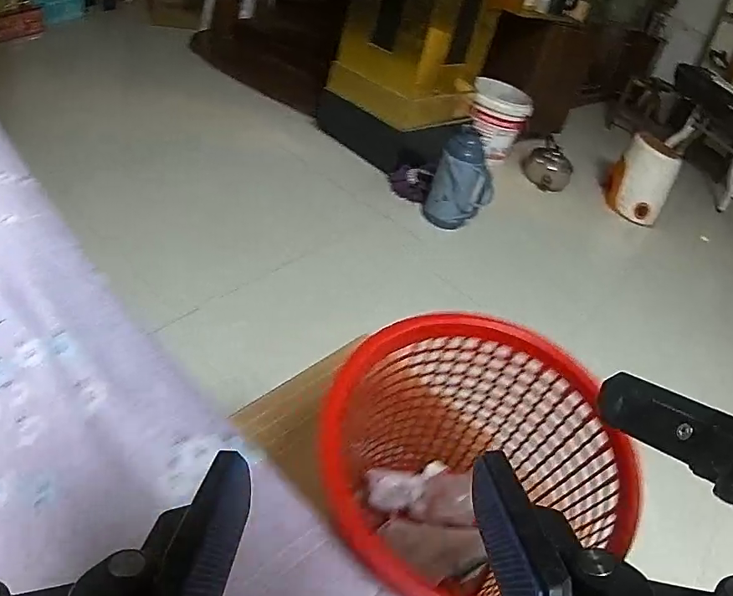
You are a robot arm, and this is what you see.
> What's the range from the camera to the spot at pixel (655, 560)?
1.06 m
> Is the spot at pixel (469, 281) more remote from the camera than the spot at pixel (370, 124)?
no
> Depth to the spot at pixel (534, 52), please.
2.16 m
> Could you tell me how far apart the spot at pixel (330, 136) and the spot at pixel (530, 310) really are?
1.18 m
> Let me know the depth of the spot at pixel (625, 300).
1.82 m
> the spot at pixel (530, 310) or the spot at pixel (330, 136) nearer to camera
the spot at pixel (530, 310)
